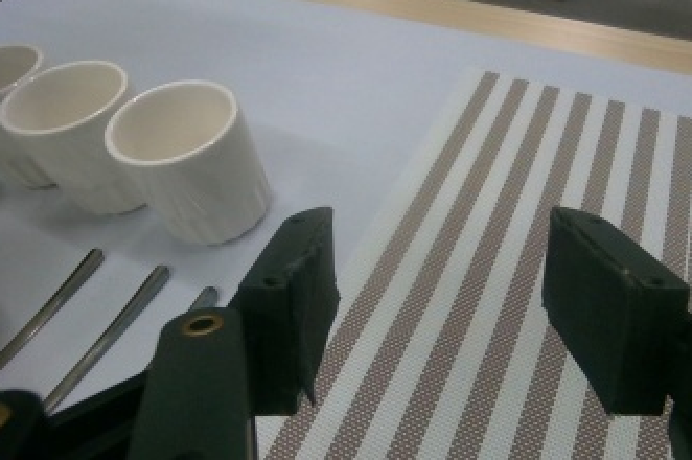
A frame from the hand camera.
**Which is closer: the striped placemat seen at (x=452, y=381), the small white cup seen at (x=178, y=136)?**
The striped placemat.

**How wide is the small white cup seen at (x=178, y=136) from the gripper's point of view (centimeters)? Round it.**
6 centimeters.

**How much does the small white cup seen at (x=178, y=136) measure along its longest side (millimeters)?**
85 millimeters.

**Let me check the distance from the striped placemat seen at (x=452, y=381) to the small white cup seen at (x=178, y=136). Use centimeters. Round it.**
19 centimeters.

